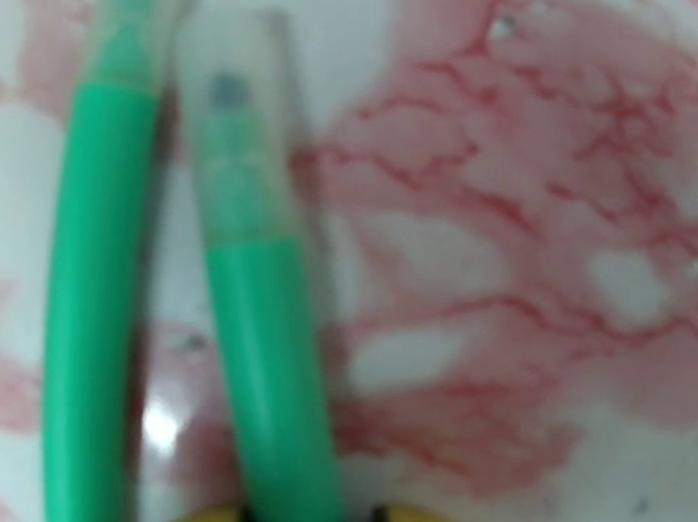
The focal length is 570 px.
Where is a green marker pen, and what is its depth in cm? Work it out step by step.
Pixel: (226, 51)
Opposite edges: (222, 358), (315, 345)
Size in pixels = sqrt((315 - 222)^2 + (358 - 345)^2) = 94 px
Physical size: about 1.4 cm
Depth = focal length * physical size / size in pixels = 570 * 1.4 / 94 = 8.5 cm
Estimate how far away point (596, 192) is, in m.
0.090
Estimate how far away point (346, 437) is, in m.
0.093
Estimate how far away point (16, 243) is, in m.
0.095
